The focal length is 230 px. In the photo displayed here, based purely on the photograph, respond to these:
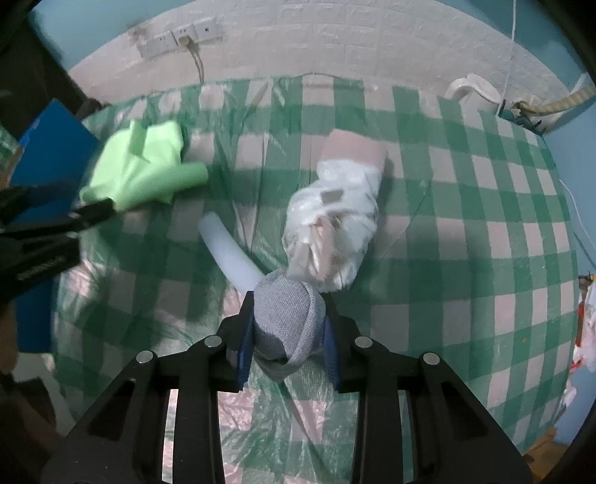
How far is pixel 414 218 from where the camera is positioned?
162mm

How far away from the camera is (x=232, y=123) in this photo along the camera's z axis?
0.19m

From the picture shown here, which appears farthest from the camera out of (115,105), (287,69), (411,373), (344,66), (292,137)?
(287,69)

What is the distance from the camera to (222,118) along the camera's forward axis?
194 mm

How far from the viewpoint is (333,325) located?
8.6cm

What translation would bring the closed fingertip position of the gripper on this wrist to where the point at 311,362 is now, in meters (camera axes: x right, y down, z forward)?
(0.015, 0.045, 0.010)

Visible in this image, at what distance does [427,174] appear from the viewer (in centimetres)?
16.7

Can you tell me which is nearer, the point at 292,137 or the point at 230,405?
the point at 230,405

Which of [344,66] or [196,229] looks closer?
[196,229]

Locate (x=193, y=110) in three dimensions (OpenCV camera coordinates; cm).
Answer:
(-9.8, -13.6, 19.7)

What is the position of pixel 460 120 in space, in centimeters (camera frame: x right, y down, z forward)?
(18.0, -12.7, 16.4)

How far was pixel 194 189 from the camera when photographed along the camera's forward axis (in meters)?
0.18

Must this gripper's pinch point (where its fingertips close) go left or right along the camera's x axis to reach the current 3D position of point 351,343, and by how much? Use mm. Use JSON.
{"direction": "right", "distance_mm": 22}

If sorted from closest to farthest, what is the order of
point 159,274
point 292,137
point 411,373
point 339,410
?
point 411,373 → point 339,410 → point 159,274 → point 292,137

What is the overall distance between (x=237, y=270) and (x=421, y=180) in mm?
164

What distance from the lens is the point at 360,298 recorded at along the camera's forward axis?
0.15 meters

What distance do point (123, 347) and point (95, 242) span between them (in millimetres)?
103

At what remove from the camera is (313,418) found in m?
0.12

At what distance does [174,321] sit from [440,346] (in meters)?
0.20

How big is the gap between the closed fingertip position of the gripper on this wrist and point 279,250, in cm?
4.7

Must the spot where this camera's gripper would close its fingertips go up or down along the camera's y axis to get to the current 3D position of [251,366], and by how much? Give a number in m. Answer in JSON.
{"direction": "down", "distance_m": 0.049}

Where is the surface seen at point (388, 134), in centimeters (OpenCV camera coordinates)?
(9.0, -9.6, 17.6)

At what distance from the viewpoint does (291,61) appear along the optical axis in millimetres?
585

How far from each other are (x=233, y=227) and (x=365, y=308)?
0.11 meters

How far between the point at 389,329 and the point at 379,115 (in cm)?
18.3

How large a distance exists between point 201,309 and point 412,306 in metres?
0.15

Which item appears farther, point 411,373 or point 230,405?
point 230,405
